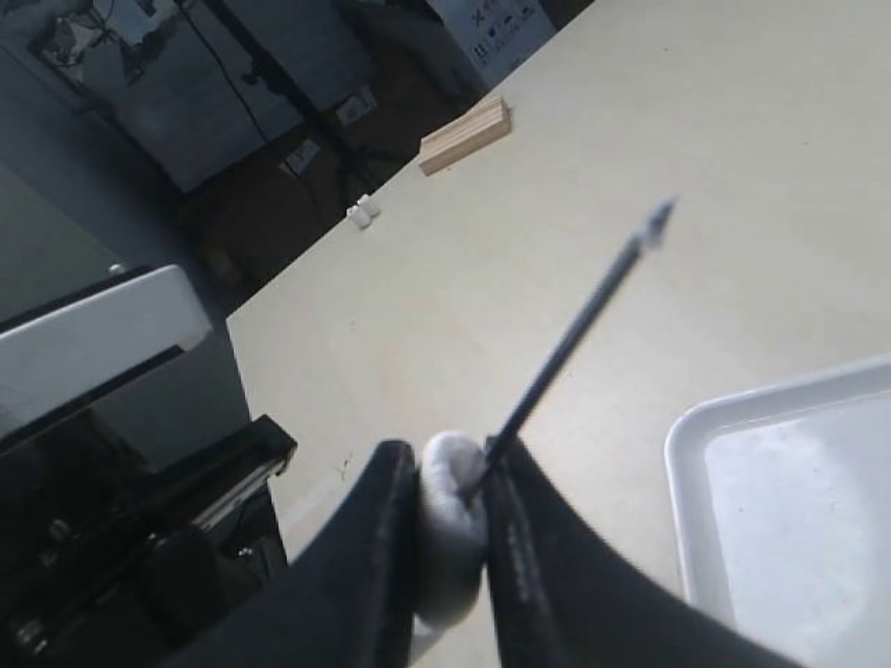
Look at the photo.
> What's the fingertip-to-target distance if the target is the tray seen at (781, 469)?
A. 46.7 centimeters
B. 28.4 centimeters
B.
